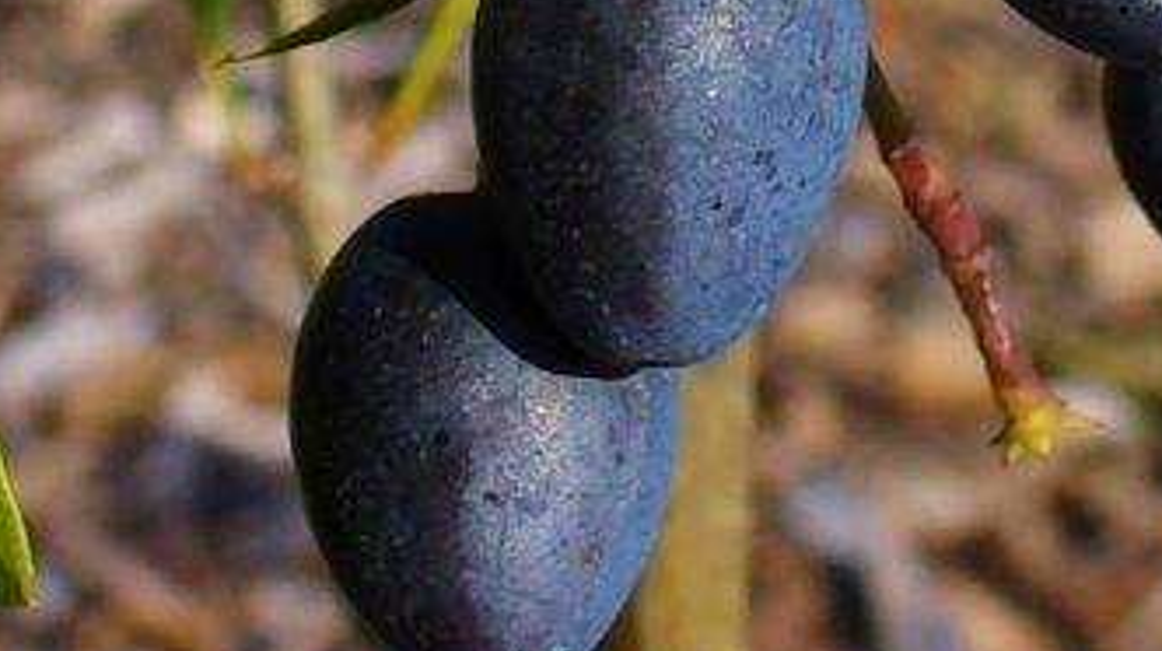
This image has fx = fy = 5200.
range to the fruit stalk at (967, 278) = 16.3 cm.
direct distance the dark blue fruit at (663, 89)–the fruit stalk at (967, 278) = 1.8 cm.
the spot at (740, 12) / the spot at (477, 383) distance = 1.7 cm.
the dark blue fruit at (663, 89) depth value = 15.0 cm.
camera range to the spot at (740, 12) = 15.1 cm.
